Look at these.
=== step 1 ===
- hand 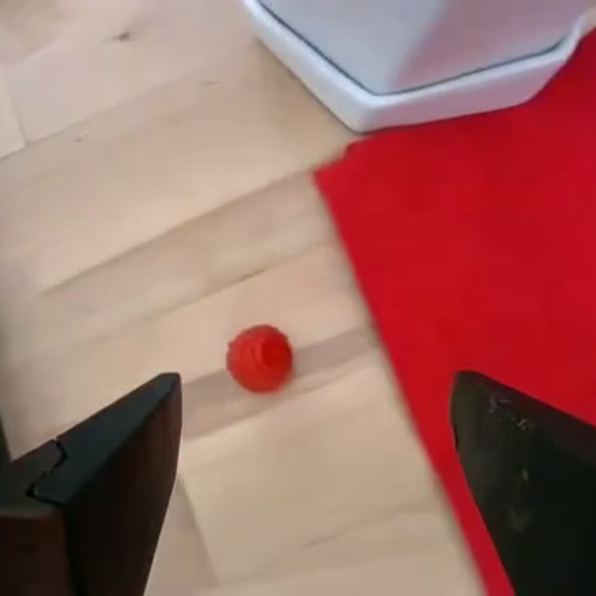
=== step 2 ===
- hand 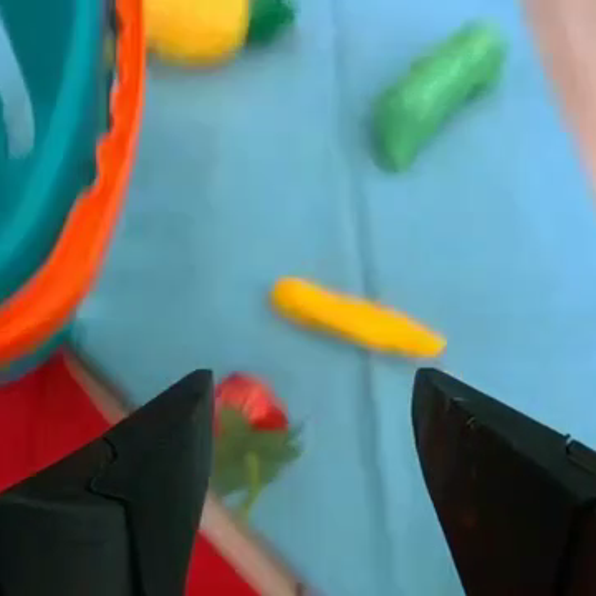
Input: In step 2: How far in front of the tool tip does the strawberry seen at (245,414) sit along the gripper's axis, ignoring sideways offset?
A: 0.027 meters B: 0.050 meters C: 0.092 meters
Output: B: 0.050 meters
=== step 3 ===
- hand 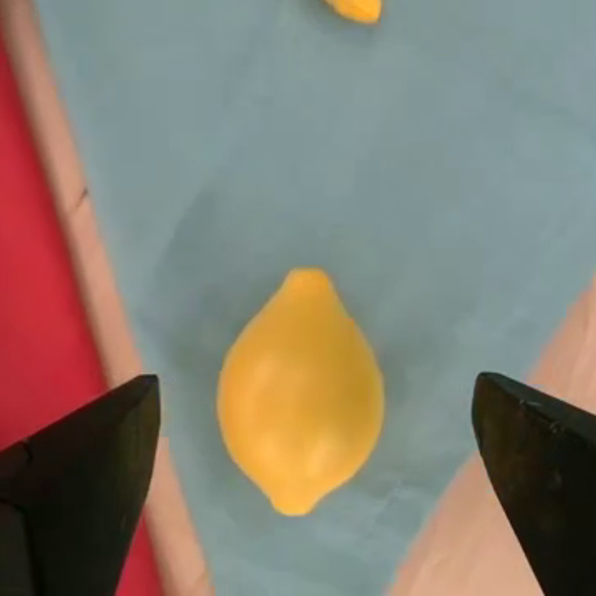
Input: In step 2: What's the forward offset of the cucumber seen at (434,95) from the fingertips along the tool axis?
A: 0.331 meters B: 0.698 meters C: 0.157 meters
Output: C: 0.157 meters
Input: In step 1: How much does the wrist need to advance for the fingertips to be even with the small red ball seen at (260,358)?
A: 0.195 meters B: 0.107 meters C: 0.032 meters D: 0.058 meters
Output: D: 0.058 meters
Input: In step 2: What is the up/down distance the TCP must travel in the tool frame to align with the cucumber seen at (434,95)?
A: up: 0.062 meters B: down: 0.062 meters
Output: A: up: 0.062 meters
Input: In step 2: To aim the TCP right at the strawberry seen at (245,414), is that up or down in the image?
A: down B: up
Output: A: down
